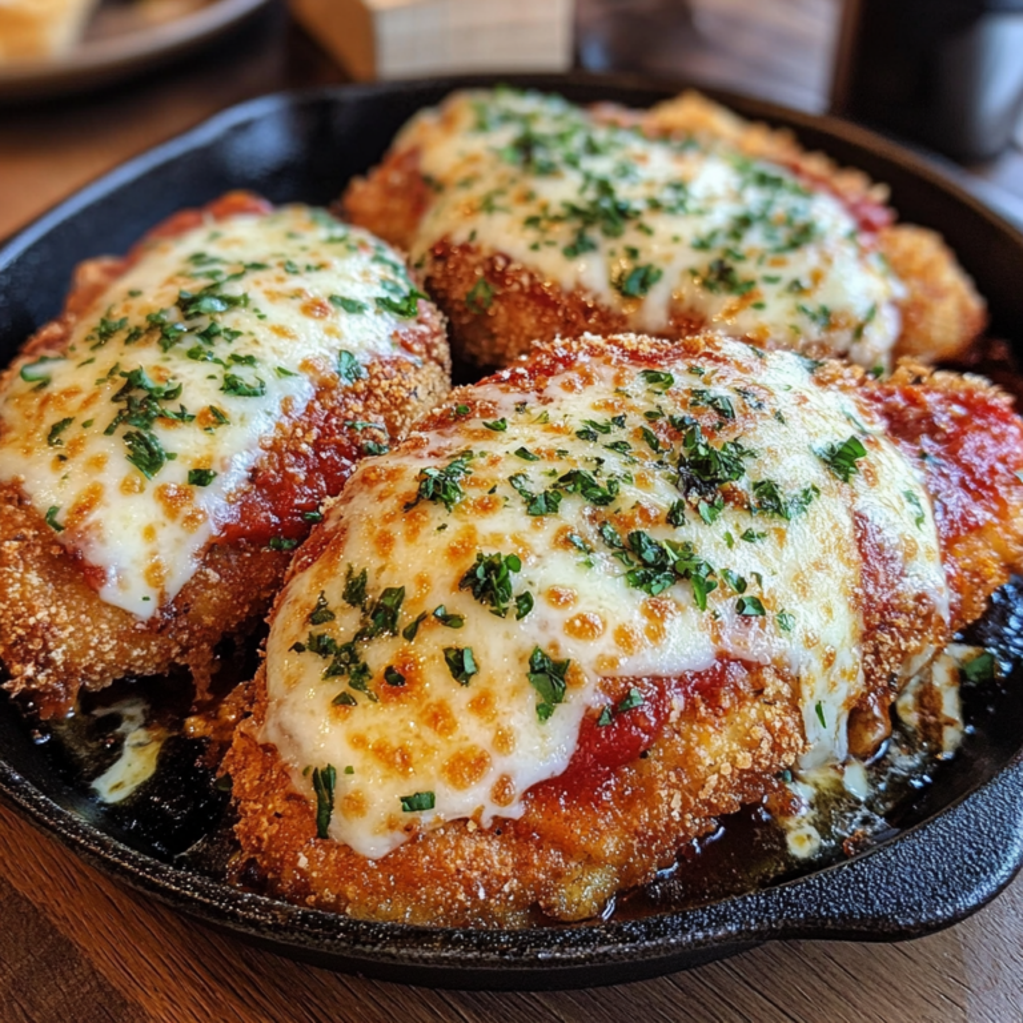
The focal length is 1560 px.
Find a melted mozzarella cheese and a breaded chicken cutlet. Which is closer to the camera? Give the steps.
Melted mozzarella cheese: pixel (577, 581), depth ~ 27.1 cm
Breaded chicken cutlet: pixel (657, 233), depth ~ 36.0 cm
Compare the depths: 27.1 < 36.0
Answer: melted mozzarella cheese
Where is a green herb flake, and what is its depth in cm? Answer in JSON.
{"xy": [324, 798], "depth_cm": 26.2}
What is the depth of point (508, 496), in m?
0.280
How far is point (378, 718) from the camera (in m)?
0.263
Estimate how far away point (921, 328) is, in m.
0.365
